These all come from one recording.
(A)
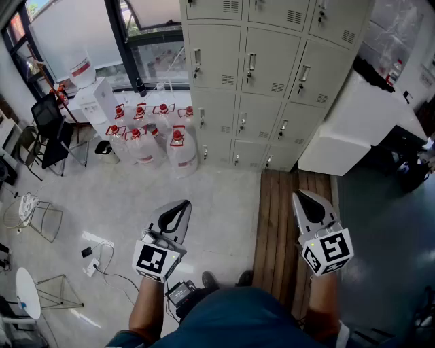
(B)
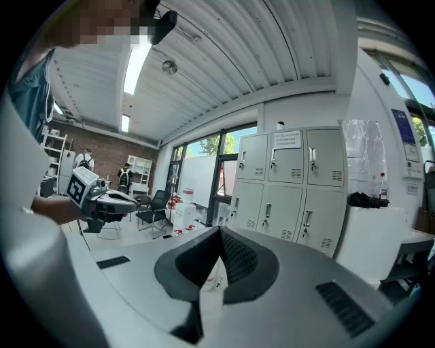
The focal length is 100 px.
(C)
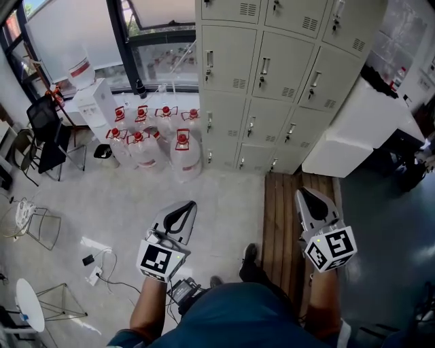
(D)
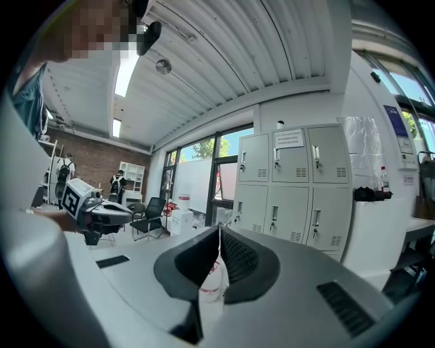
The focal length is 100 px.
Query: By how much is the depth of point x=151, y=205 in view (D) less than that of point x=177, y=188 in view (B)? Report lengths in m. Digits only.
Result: 1.27
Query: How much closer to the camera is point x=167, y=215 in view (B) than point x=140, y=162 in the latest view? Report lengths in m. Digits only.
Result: 0.94
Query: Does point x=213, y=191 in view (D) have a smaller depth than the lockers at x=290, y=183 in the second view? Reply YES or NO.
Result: NO
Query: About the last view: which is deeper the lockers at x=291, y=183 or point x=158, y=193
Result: point x=158, y=193
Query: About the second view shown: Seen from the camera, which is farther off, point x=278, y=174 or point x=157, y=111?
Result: point x=157, y=111
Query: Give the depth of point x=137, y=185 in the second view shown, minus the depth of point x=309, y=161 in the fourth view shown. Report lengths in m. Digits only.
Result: 2.87
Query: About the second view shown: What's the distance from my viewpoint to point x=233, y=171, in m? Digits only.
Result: 2.13
